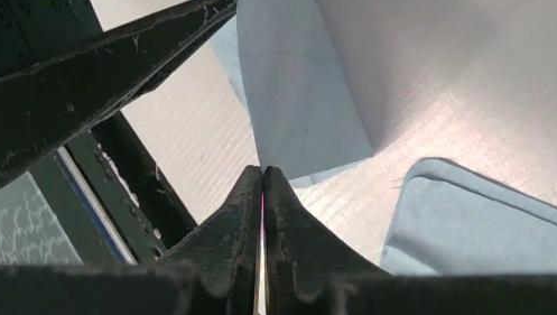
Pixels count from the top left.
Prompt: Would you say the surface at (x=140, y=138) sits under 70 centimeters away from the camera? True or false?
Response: True.

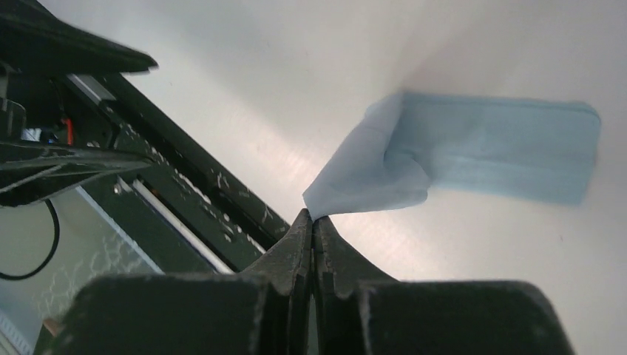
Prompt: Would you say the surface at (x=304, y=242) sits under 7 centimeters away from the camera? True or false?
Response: False.

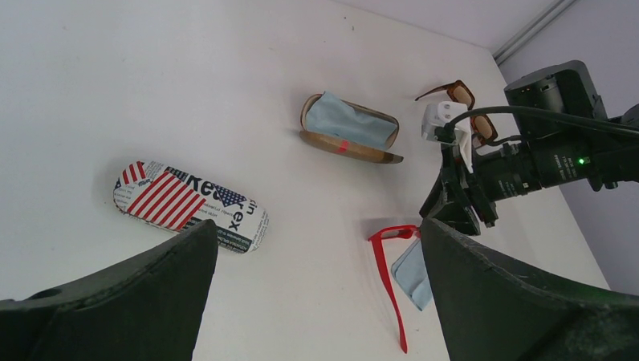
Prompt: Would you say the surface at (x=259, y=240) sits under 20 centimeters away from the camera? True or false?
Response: False.

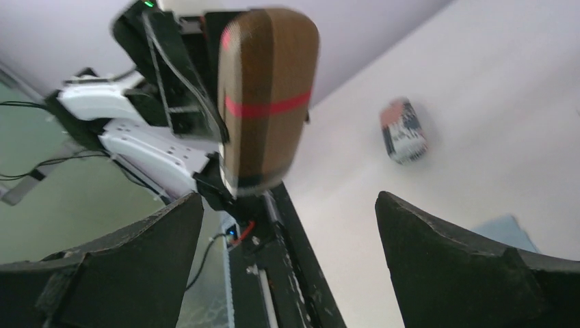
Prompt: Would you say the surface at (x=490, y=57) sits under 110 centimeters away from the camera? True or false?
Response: True.

